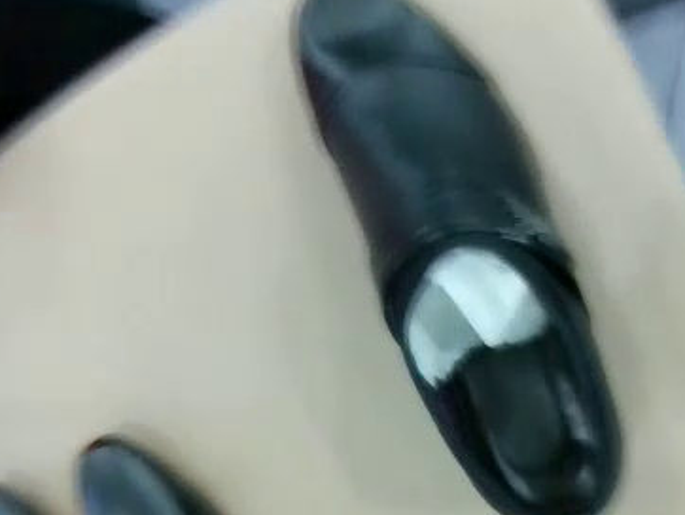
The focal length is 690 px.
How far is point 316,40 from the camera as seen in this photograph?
0.32 m

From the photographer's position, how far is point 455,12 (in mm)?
333

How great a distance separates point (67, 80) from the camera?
29.35 inches

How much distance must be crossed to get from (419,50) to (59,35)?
586 mm

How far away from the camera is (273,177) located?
0.36m

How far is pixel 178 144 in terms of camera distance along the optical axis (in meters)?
0.38

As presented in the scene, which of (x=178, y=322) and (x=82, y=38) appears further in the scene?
(x=82, y=38)

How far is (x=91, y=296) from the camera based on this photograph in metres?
0.40

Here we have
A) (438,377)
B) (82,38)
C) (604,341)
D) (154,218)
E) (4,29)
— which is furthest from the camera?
(82,38)

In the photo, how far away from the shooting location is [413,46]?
30.4 cm

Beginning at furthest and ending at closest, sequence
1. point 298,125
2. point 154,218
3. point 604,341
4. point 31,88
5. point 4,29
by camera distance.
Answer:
point 31,88, point 4,29, point 154,218, point 298,125, point 604,341

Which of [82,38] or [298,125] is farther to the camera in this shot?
[82,38]

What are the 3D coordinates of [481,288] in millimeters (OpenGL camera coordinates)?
(51, -11, -248)

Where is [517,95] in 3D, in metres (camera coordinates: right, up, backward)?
(0.084, 0.081, -0.324)

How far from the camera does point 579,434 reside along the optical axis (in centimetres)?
24.6

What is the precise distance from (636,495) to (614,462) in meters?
0.09

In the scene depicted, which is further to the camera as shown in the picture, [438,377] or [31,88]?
[31,88]

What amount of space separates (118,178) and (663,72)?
104.8 centimetres

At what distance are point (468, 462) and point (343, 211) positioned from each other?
5.88 inches

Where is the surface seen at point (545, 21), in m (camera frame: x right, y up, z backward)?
(0.099, 0.120, -0.320)

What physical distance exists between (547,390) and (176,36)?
28.1 cm

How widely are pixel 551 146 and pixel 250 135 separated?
156mm

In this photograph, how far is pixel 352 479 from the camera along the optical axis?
1.152ft
